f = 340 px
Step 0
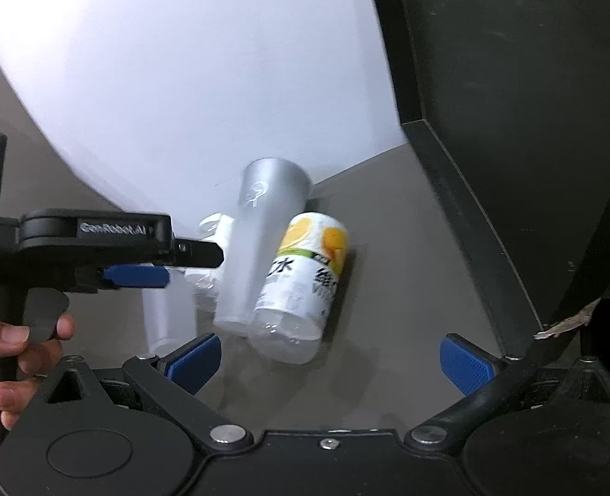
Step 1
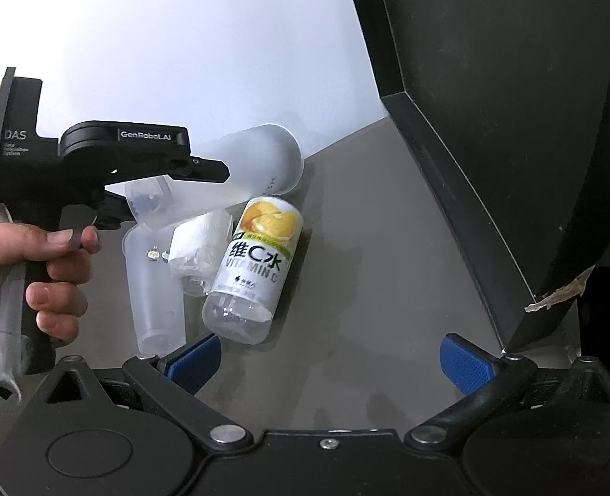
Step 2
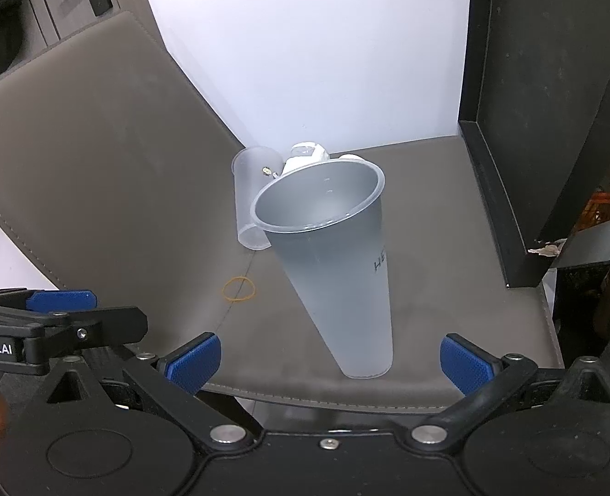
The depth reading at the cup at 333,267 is 195 mm.
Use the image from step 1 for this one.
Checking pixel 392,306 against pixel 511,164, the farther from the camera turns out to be pixel 392,306.
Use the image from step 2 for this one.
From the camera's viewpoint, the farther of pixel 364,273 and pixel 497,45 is pixel 497,45.
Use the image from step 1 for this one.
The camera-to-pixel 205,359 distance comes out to 116 mm.
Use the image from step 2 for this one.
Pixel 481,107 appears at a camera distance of 466 mm.
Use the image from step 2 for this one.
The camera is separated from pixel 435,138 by 531 mm.
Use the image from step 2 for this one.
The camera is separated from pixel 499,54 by 358 mm.
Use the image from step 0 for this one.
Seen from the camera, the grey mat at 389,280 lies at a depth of 300 mm.
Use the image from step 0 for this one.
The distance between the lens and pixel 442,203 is 321 mm.
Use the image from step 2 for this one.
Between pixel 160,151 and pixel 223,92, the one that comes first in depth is pixel 160,151.
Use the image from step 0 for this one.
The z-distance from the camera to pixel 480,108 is 227 mm.
